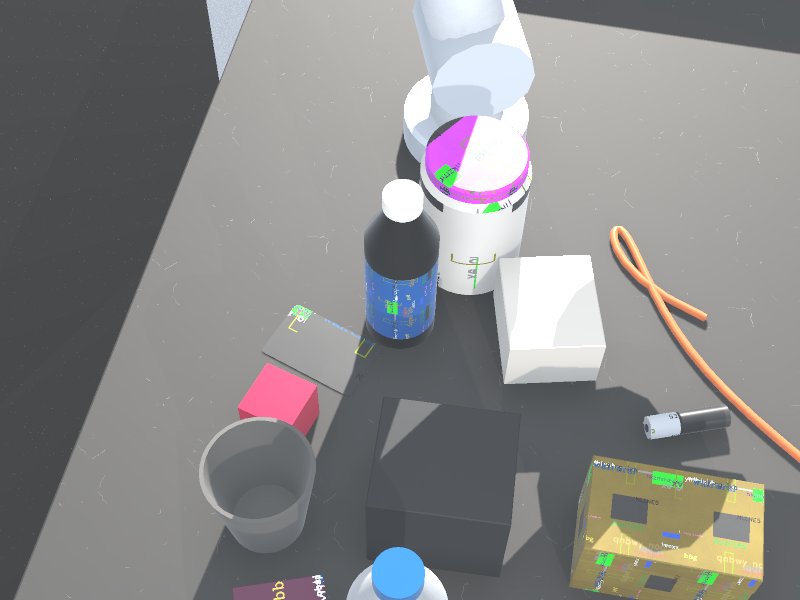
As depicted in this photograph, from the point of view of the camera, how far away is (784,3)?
1198mm

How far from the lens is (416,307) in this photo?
2.995 feet

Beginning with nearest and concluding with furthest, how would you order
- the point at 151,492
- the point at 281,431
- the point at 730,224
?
the point at 281,431
the point at 151,492
the point at 730,224

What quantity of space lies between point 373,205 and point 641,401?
295mm

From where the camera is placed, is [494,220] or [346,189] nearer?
[494,220]

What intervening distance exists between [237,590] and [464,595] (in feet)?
0.572

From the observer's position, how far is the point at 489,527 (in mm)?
778

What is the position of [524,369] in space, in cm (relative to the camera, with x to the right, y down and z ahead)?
(9.9, 5.5, 92.3)

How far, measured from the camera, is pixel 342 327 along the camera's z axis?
96.9cm

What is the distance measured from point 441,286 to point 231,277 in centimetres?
18.0

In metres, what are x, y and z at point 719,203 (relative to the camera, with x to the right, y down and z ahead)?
(0.288, -0.087, 1.049)

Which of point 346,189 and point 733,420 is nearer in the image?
point 733,420

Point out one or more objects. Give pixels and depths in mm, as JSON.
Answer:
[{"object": "cup", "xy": [259, 481], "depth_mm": 881}, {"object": "bottle", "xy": [401, 268], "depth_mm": 865}]

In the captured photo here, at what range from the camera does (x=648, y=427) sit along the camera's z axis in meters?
0.908

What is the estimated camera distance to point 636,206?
3.433 ft

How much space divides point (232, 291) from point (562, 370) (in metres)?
0.286

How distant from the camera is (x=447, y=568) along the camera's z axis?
2.787 feet

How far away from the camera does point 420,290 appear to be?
0.896m
